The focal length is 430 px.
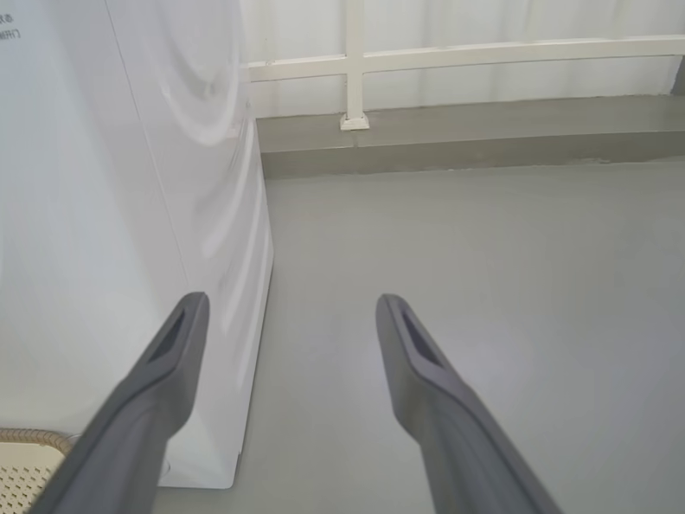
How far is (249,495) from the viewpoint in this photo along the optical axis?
1.489ft

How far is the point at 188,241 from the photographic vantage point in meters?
0.327

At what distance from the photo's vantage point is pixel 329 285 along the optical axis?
0.751 meters

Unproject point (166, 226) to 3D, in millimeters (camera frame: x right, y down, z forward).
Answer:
(-124, -22, 284)

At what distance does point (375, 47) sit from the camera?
3.570 ft

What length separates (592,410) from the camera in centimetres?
54.5

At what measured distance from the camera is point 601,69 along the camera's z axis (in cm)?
119.4

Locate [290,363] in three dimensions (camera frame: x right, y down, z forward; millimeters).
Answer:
(-77, 155, 606)

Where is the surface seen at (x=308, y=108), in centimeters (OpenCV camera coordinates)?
(-10.0, -41.5, 119.8)

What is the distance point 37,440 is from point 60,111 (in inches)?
12.67

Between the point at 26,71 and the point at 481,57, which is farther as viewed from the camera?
the point at 481,57

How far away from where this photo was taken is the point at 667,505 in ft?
1.483

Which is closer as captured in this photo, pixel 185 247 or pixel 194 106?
pixel 185 247

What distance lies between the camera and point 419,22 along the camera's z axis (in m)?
1.064

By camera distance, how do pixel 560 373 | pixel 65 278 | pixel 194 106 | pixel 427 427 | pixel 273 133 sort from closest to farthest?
pixel 427 427, pixel 65 278, pixel 194 106, pixel 560 373, pixel 273 133

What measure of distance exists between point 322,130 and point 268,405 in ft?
2.643

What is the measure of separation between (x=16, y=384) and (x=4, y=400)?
33 millimetres

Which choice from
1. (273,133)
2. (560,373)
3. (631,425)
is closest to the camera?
(631,425)

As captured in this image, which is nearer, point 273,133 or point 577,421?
point 577,421

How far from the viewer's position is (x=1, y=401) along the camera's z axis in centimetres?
33.0

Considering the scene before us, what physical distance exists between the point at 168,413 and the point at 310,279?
2.260 feet

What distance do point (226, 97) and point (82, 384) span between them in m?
0.334

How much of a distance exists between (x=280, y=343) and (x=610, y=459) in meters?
0.421
